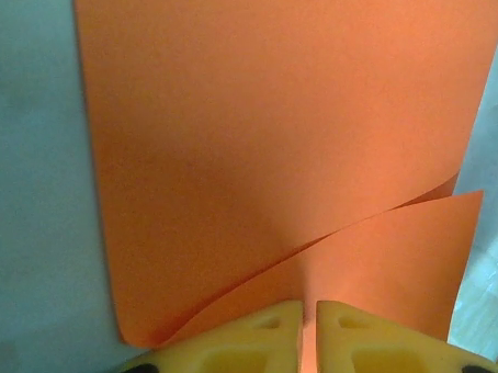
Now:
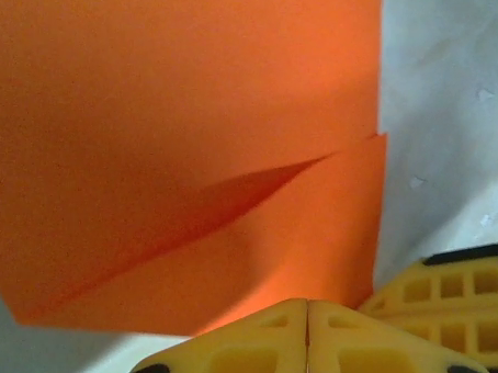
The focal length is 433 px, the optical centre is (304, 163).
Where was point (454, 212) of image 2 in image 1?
[484, 250]
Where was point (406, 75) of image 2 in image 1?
[484, 119]
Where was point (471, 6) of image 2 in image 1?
out of view
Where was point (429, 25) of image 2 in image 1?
out of view
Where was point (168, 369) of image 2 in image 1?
on the gripper
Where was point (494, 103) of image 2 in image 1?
out of view
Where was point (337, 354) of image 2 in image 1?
on the gripper
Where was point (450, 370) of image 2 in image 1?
on the gripper
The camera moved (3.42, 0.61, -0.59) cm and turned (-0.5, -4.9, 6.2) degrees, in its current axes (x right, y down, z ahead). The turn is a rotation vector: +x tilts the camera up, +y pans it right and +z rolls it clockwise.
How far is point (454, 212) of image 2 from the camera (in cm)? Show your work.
Same point in image 1: (484, 250)
Lens distortion: small
Corrected for the turn = (484, 250) rotated by (0.5, 4.9, -6.2) degrees = (537, 227)
Disparity in x = 537 − 454 = 83 px
Pixels from centre = 537 − 304 = 233 px
Depth = (focal length × move right − pixels from centre × move ahead) / disparity = (433 × 3.42 − 233 × (-0.59)) / 83 = (1480.86 − (-137.47)) / 83 = 1618.33 / 83 = 19.5 cm
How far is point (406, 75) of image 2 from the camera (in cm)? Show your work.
Same point in image 1: (484, 119)
Lens distortion: small
Corrected for the turn = (484, 119) rotated by (0.5, 4.9, -6.2) degrees = (523, 91)
Disparity in x = 523 − 406 = 117 px
Pixels from centre = 523 − 304 = 219 px
Depth = (focal length × move right − pixels from centre × move ahead) / disparity = (433 × 3.42 − 219 × (-0.59)) / 117 = (1480.86 − (-129.21)) / 117 = 1610.07 / 117 = 13.8 cm
